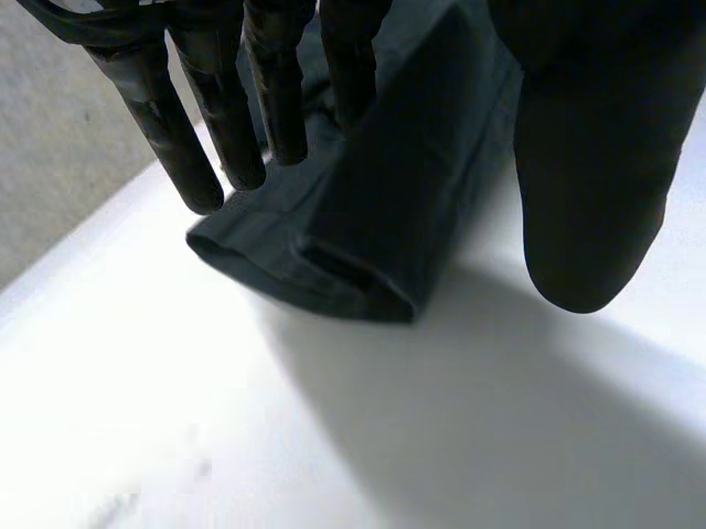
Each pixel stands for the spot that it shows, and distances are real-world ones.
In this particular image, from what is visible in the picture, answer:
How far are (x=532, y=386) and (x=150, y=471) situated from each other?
27.6cm

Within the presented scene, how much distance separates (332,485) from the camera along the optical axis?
267 mm

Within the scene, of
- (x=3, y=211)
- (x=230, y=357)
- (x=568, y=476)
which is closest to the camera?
(x=568, y=476)

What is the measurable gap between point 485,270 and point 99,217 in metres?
0.516

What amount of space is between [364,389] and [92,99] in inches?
19.53

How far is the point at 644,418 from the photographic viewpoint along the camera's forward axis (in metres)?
0.235

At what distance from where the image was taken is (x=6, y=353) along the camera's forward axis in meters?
0.467

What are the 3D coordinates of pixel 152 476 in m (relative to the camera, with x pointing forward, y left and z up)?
(0.314, 0.147, -0.153)

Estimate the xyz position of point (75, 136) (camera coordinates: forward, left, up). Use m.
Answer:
(0.537, 0.348, 0.166)

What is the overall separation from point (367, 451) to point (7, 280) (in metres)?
0.550

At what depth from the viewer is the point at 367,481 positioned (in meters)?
0.262

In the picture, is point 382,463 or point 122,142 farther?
point 122,142

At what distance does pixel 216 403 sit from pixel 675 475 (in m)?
0.293

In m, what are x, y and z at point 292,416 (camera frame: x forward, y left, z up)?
(0.307, 0.043, -0.105)

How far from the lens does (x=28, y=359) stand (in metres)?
0.448

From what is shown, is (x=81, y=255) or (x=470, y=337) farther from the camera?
(x=81, y=255)

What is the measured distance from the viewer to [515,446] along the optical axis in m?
0.246

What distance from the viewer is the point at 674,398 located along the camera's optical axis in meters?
0.236

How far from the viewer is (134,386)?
0.375 meters

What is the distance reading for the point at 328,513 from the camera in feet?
0.846

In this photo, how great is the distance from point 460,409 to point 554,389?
0.057m

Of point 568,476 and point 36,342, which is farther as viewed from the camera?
point 36,342

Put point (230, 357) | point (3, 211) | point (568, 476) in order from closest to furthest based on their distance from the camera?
1. point (568, 476)
2. point (230, 357)
3. point (3, 211)
